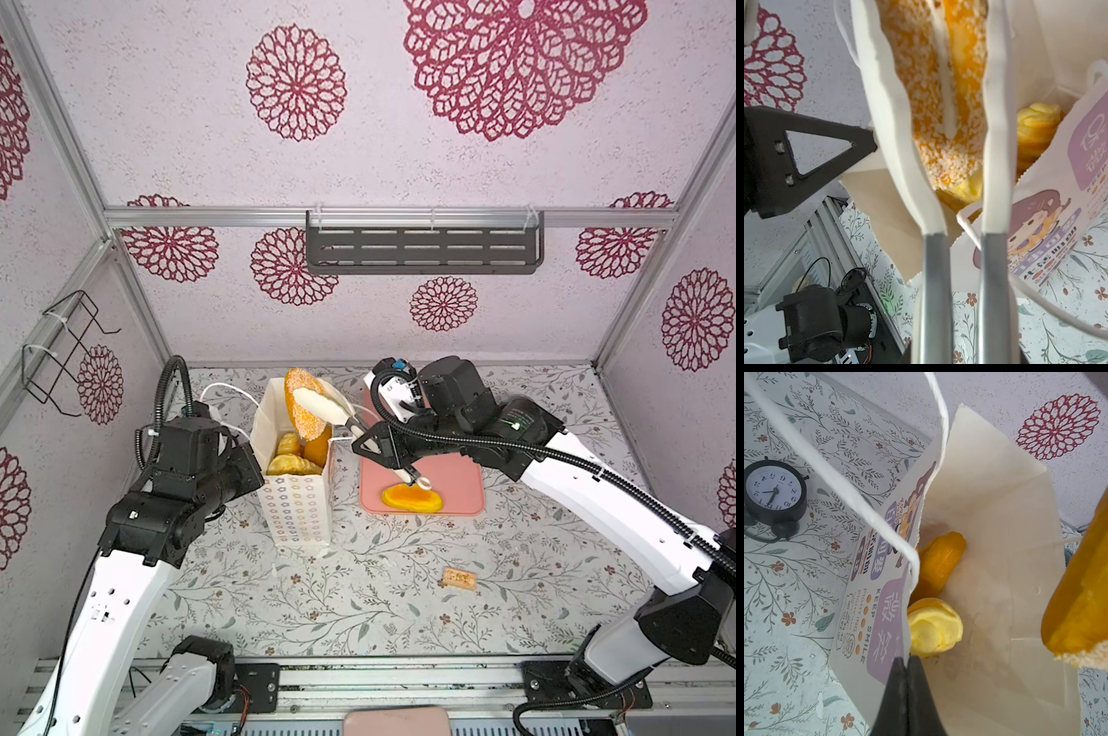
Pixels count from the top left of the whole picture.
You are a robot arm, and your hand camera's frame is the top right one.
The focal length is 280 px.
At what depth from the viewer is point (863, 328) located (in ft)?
1.501

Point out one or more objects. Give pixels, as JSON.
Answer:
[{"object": "crumbed loaf", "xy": [913, 62]}]

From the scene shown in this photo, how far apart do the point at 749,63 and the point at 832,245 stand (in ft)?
1.133

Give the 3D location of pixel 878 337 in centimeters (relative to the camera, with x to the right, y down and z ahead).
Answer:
(-7.6, 24.6, 46.9)

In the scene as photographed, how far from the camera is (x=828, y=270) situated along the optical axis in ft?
2.004

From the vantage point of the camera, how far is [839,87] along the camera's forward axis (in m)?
0.590

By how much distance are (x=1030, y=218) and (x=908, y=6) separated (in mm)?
134

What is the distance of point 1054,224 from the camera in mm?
210

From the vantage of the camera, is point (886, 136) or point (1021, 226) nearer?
point (886, 136)

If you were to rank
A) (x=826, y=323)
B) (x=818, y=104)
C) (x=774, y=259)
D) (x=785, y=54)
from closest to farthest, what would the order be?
1. (x=826, y=323)
2. (x=785, y=54)
3. (x=818, y=104)
4. (x=774, y=259)

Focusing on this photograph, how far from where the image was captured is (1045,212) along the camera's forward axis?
7.43 inches

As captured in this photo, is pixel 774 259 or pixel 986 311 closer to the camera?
pixel 986 311

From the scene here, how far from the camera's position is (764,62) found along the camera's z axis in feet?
1.679

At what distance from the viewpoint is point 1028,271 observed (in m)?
0.254

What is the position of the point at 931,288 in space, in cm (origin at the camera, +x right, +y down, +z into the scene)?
(0.2, 2.7, 7.4)

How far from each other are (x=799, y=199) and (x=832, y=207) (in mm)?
490

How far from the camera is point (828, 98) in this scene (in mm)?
593

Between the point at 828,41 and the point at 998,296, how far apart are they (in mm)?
570
